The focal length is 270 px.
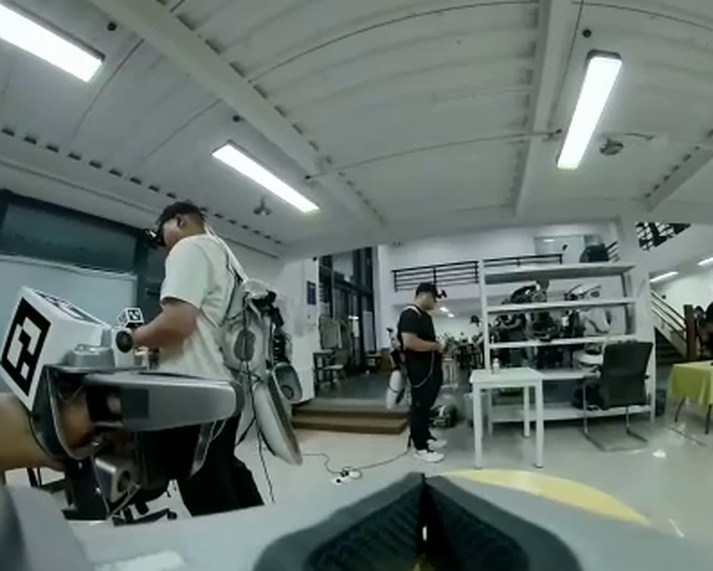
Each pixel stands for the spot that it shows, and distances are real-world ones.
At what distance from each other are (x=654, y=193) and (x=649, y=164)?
0.761 metres

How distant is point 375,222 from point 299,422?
2.967 meters

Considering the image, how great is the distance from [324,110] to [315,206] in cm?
96.8

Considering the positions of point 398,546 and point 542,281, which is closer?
point 398,546

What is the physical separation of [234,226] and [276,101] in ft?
7.543

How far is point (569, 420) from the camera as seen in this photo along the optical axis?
2.221 metres

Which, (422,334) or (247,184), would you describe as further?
(247,184)

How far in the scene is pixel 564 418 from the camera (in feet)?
6.937

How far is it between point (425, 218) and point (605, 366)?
2974 mm

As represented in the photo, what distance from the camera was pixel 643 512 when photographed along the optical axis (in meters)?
0.618

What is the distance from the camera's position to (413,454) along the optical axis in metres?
2.233

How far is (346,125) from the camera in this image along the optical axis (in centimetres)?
225.7

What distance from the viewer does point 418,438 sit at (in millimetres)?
2241

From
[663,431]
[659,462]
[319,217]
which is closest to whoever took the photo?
[659,462]

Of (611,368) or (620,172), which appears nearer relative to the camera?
(611,368)

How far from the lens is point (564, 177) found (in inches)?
98.25

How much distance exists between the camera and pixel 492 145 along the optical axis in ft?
7.598

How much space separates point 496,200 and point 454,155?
1.139m

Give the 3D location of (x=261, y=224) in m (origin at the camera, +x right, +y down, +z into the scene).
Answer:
(-1.357, -0.886, 3.988)

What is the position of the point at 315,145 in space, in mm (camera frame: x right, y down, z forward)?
(-401, -1285, 2487)

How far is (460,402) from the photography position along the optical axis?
3232 mm

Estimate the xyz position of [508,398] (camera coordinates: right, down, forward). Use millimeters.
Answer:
(1831, 1360, 2749)

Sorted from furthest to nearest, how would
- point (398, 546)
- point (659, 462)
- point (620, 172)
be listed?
point (620, 172)
point (659, 462)
point (398, 546)
